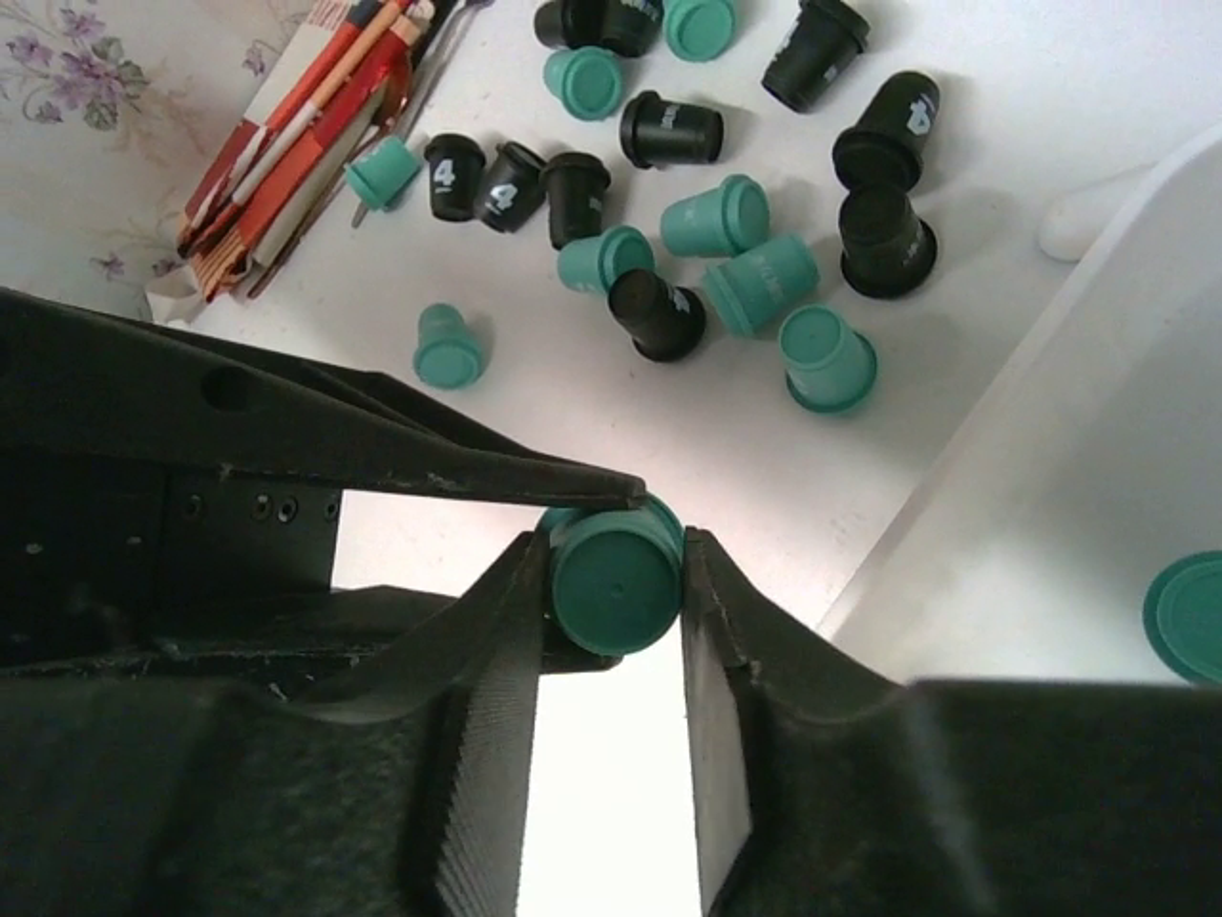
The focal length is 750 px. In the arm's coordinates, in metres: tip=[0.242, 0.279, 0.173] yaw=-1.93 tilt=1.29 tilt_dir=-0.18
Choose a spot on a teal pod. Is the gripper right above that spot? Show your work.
Teal pod: at (617, 562)
Going straight down, the gripper lands at: (588, 553)
Error right in the picture ≈ 0.008 m
Error up in the picture ≈ -0.004 m
Picture right, in the arm's axes = (cos(yaw), sin(yaw)) = (cos(-1.93), sin(-1.93)) = (-0.352, -0.936)
Picture up, in the arm's axes = (-sin(yaw), cos(yaw)) = (0.936, -0.352)
Move = error right × picture right + error up × picture up = 0.008 × (-0.352, -0.936) + (-0.004) × (0.936, -0.352) = (-0.007, -0.006) m
New position = tip + move = (0.242, 0.279) + (-0.007, -0.006) = (0.235, 0.273) m
Length of the move = √((-0.007)² + (-0.006)²) = 0.009 m
Lined up (within 0.02 m)? 0.009 < 0.02, so yes
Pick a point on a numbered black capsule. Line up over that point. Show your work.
Numbered black capsule: at (455, 157)
Going straight down, the gripper lands at: (588, 553)
Error right in the picture ≈ -0.178 m
Error up in the picture ≈ 0.284 m
Picture right, in the arm's axes = (cos(yaw), sin(yaw)) = (cos(-1.93), sin(-1.93)) = (-0.352, -0.936)
Picture up, in the arm's axes = (-sin(yaw), cos(yaw)) = (0.936, -0.352)
Move = error right × picture right + error up × picture up = -0.178 × (-0.352, -0.936) + 0.284 × (0.936, -0.352) = (0.328, 0.067) m
New position = tip + move = (0.242, 0.279) + (0.328, 0.067) = (0.570, 0.346) m
Length of the move = √(0.328² + 0.067²) = 0.335 m
Lined up already (within 0.02 m)? 0.335 ≥ 0.02, so no
